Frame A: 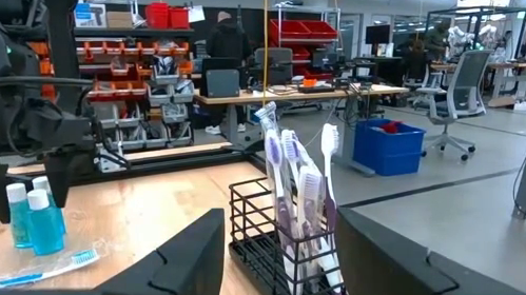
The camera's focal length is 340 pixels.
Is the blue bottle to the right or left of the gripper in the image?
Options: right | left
left

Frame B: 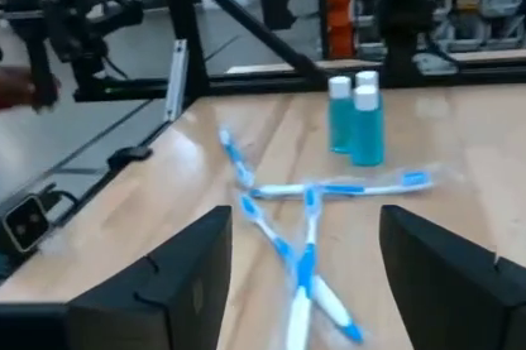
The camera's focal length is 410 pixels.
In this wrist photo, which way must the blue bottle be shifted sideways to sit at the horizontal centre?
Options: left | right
left

